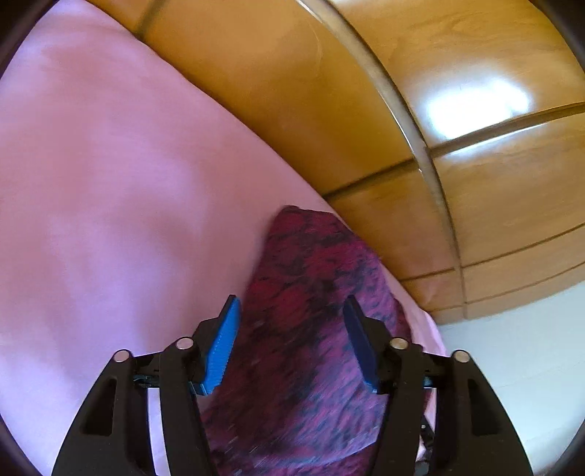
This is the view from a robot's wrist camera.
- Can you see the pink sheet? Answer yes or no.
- Yes.
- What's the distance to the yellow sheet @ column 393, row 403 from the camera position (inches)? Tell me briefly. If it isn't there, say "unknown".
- unknown
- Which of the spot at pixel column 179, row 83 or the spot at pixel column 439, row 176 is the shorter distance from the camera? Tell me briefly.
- It looks like the spot at pixel column 179, row 83 is nearer.
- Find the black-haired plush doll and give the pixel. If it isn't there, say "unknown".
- unknown
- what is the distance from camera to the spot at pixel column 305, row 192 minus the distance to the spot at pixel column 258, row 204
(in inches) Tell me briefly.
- Roughly 2.8 inches farther from the camera.
